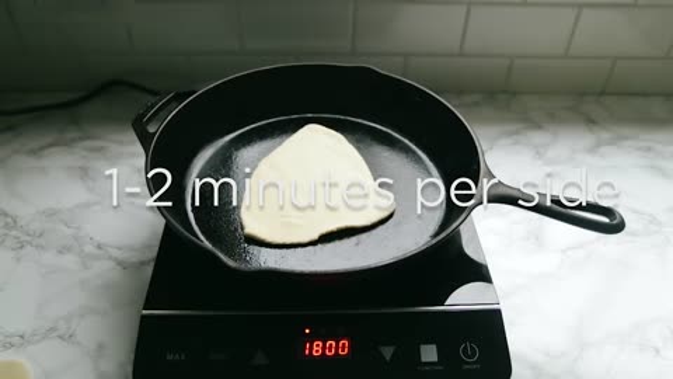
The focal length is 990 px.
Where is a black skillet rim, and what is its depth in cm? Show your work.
Location: (338, 270)
Edges: (145, 169), (481, 185)
Size in pixels = sqrt((481 - 145)**2 + (185 - 169)**2) = 336 px
Actual size ~ 26.5 cm
Depth = focal length * actual size / size in pixels = 990 * 26.5 / 336 = 78.1 cm
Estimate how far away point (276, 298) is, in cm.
81.3
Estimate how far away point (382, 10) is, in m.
1.040
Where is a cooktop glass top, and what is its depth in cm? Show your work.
Location: (318, 292)
Edges: (150, 284), (490, 278)
Size in pixels = sqrt((490 - 150)**2 + (284 - 278)**2) = 340 px
Actual size ~ 28.5 cm
Depth = focal length * actual size / size in pixels = 990 * 28.5 / 340 = 83.0 cm
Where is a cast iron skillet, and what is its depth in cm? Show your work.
Location: (356, 115)
Edges: (142, 145), (621, 216)
Size in pixels = sqrt((621 - 142)**2 + (216 - 145)**2) = 484 px
Actual size ~ 47.7 cm
Depth = focal length * actual size / size in pixels = 990 * 47.7 / 484 = 97.6 cm
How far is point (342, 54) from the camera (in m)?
1.077
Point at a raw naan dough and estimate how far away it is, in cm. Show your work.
Location: (306, 170)
Edges: (241, 208), (370, 173)
Size in pixels = sqrt((370 - 241)**2 + (208 - 173)**2) = 134 px
Actual size ~ 12.5 cm
Depth = focal length * actual size / size in pixels = 990 * 12.5 / 134 = 92.4 cm
